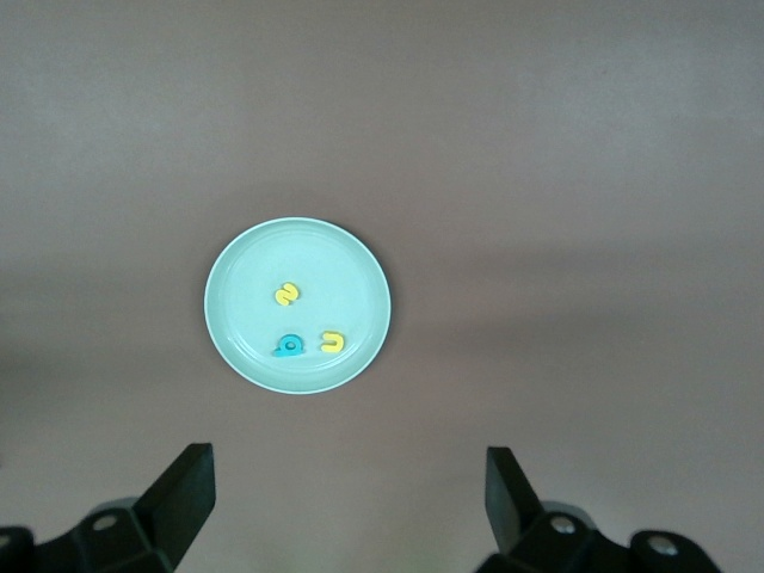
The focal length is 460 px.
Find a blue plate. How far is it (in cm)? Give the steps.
Pixel: (299, 291)
Opposite edges: (204, 305), (390, 305)
Span in pixels = 390 - 204 = 186 px
Physical span ≈ 19.9 cm
Distance from the camera = focal length · physical span / span in pixels = 460 · 19.9 / 186 = 49.2 cm
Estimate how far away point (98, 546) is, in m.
0.098
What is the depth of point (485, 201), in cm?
50.7
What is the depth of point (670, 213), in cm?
52.5
